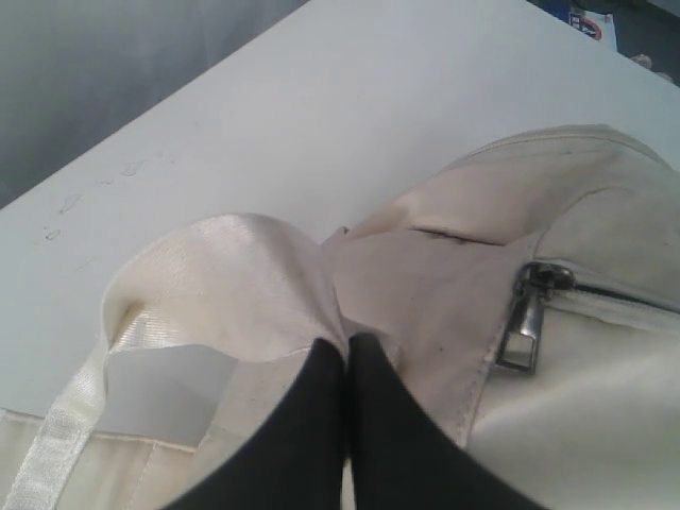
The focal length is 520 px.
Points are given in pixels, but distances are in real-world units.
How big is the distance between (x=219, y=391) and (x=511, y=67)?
451 millimetres

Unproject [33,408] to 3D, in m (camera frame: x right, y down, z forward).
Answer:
(-0.188, 0.109, 0.325)

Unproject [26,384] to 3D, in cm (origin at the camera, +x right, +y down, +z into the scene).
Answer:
(-19.7, 9.6, 33.2)

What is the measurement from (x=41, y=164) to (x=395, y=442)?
50.5cm

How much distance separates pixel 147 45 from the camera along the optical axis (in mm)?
532

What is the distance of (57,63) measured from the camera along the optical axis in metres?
0.465

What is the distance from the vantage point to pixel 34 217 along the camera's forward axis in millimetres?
400

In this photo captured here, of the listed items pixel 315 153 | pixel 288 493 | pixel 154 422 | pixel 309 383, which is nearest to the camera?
pixel 288 493

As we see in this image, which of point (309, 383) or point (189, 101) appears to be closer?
point (309, 383)

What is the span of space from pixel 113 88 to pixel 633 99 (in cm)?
54.0

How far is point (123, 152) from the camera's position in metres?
0.445

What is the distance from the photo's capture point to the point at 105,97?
51.6cm

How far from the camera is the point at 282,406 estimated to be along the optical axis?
0.085 metres

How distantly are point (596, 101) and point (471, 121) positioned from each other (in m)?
0.149

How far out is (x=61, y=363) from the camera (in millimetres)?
342

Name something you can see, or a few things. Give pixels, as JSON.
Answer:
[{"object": "pale shiny webbing handle", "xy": [214, 276]}, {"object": "grey metal zipper slider", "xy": [526, 320]}]

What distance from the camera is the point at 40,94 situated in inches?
18.20

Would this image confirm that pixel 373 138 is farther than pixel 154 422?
Yes
